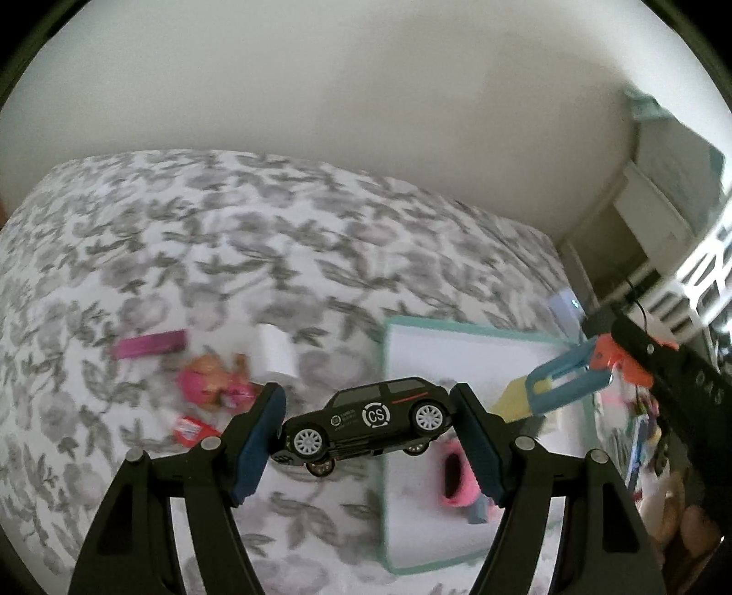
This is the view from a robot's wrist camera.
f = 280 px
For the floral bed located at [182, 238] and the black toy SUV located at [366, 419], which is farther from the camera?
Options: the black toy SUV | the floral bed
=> the floral bed
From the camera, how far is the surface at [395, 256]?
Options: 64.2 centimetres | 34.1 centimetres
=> 34.1 centimetres
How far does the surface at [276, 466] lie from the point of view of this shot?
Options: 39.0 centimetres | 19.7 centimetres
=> 19.7 centimetres
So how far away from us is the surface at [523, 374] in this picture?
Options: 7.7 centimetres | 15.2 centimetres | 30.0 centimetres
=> 30.0 centimetres
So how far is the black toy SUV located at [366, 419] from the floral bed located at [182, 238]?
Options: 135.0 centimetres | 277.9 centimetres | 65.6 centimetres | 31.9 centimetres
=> 31.9 centimetres
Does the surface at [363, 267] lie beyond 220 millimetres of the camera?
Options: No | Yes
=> Yes
